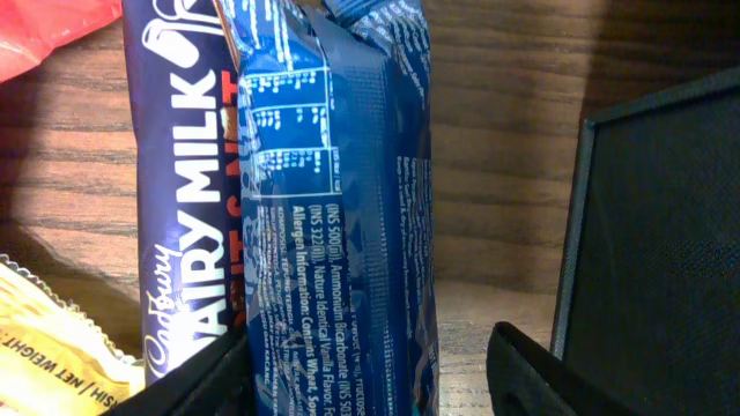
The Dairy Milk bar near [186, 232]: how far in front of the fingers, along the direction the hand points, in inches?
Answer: Roughly 0.3 in.
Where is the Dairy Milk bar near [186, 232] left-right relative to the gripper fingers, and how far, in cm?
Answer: That's 4.4 cm to the left.
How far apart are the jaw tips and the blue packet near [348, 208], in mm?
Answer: Something like 42 mm.
